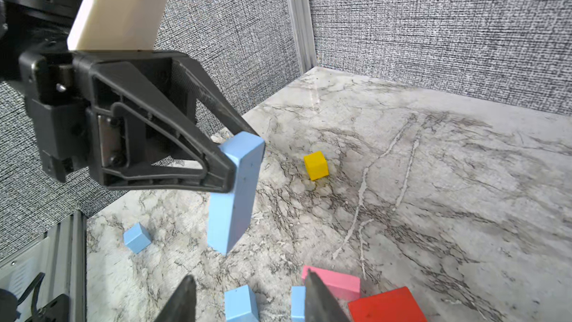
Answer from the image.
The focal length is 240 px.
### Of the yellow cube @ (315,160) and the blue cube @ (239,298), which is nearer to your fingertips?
blue cube

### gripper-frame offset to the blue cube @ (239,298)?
0.6 inches to the left, 7.2 inches down, 4.6 inches forward

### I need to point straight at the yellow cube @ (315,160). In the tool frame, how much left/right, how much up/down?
4.2 inches to the right, 4.2 inches down

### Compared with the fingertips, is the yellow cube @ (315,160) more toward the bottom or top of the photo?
top

